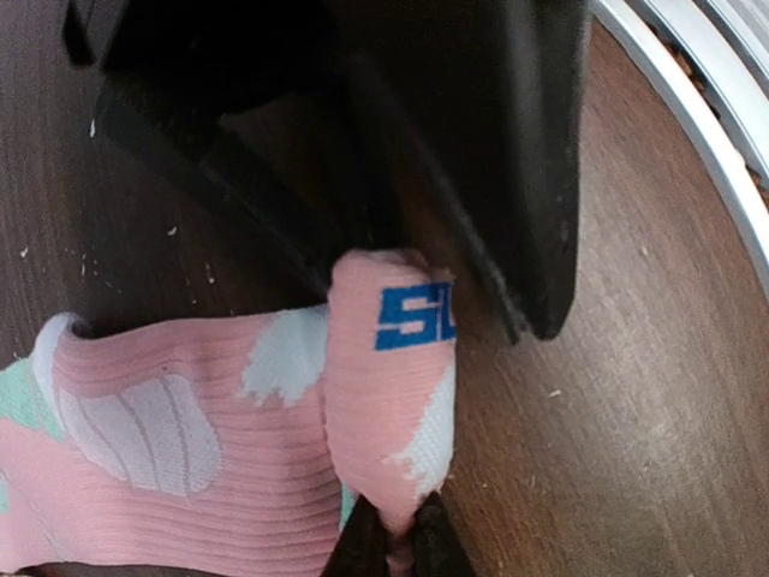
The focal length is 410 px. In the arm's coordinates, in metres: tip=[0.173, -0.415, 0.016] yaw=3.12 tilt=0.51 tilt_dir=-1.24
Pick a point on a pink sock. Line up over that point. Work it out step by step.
Pink sock: pixel (166, 444)
Where the gripper would land: (399, 510)
Offset right in the picture ≈ -0.072 m
Offset up in the picture ≈ 0.009 m
Picture right, in the arm's axes = (cos(yaw), sin(yaw)) = (cos(3.12), sin(3.12)) = (-1.000, 0.022)
Picture up, in the arm's axes = (-sin(yaw), cos(yaw)) = (-0.022, -1.000)
Move = offset right * picture right + offset up * picture up = -0.072 * (-1.000, 0.022) + 0.009 * (-0.022, -1.000) = (0.072, -0.011) m
Target = tip + move = (0.173, -0.415) + (0.072, -0.011) = (0.245, -0.426) m
Length of the move = sqrt(0.072^2 + (-0.011)^2) = 0.073 m
Lined up to begin with (within 0.02 m)? 0.073 >= 0.02, so no
